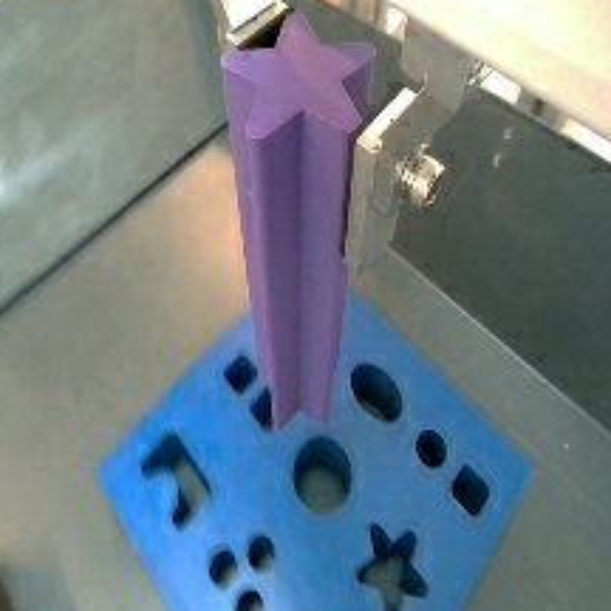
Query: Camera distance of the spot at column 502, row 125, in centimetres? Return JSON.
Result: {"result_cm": 34.1}
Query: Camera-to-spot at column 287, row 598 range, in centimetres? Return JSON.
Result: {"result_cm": 28.7}
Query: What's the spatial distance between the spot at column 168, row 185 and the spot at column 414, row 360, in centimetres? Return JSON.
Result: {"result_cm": 33.1}
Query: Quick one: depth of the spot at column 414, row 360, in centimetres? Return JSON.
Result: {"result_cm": 36.5}
